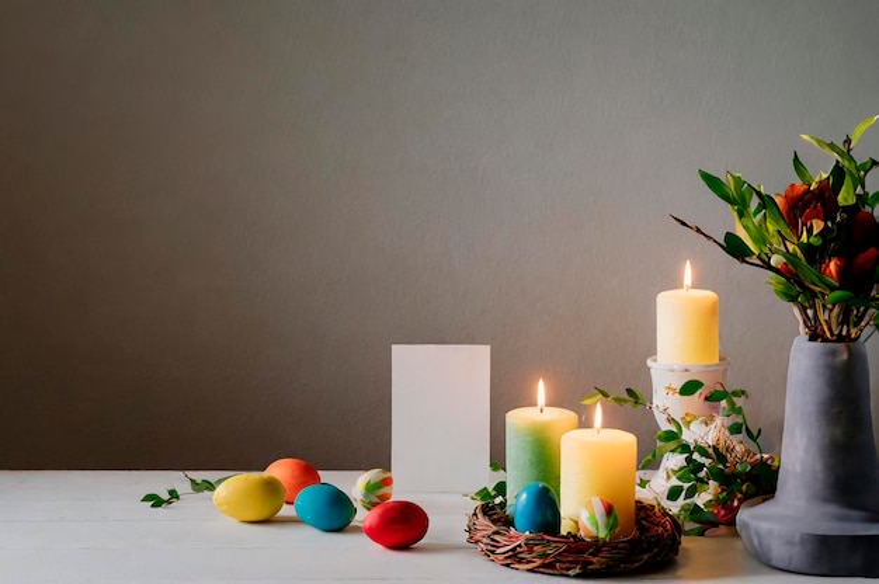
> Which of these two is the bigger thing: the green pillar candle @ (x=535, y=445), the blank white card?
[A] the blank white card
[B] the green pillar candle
A
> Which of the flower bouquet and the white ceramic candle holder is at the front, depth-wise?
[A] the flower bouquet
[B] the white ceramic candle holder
A
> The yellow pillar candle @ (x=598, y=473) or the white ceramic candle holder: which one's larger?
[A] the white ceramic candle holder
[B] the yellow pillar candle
A
